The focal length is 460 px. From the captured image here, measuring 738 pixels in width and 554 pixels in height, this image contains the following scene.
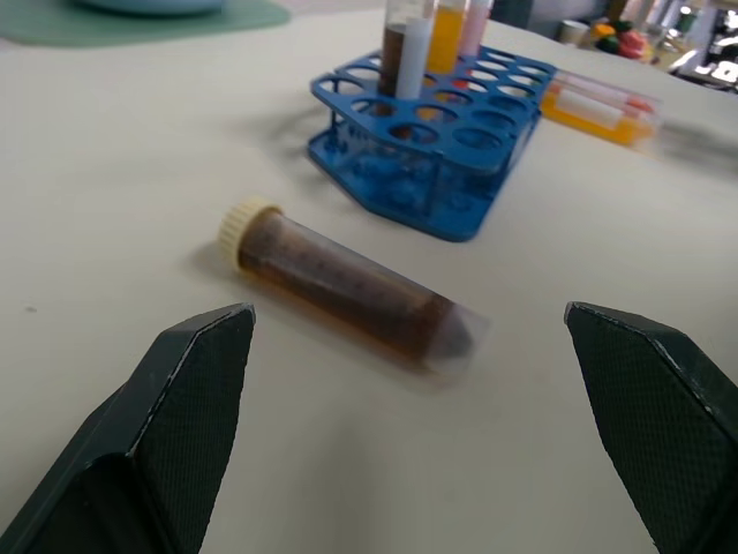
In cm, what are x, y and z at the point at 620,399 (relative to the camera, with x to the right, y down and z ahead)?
(4.5, 2.2, 8.1)

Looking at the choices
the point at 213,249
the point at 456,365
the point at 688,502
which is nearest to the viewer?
the point at 688,502

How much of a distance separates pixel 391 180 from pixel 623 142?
0.252 meters

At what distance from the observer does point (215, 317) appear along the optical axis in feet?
0.280

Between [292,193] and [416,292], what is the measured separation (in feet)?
0.406

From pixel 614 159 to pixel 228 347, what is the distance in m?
0.387

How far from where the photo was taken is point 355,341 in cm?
18.7

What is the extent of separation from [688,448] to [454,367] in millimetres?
120

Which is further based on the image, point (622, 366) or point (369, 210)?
point (369, 210)

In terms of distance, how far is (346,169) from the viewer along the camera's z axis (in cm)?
28.5

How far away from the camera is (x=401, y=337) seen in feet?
0.570

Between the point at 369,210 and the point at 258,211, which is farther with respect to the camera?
the point at 369,210

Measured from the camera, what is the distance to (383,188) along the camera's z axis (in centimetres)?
27.0

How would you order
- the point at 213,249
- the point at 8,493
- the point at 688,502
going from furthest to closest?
the point at 213,249, the point at 8,493, the point at 688,502

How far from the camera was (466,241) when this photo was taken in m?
0.255

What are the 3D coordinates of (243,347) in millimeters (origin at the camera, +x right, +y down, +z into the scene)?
(-26, 15, 94)

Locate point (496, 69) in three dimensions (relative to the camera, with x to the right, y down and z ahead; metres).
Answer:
(0.100, -0.166, 0.362)

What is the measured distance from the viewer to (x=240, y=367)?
0.303ft

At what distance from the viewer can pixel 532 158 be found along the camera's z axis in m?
0.355

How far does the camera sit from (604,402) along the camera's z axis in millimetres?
86

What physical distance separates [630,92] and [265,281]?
0.401 m

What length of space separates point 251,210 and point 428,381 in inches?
4.15

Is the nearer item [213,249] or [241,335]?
[241,335]
